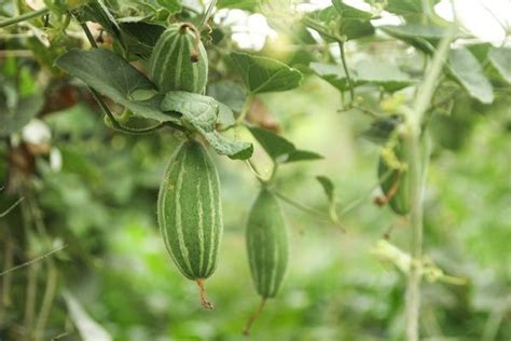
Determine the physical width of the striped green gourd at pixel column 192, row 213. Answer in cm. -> I'd estimate 3.5 centimeters.
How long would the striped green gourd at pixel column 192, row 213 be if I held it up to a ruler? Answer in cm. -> Probably 9.3 centimeters.
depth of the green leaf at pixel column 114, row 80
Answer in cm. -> About 73.9 centimeters from the camera.
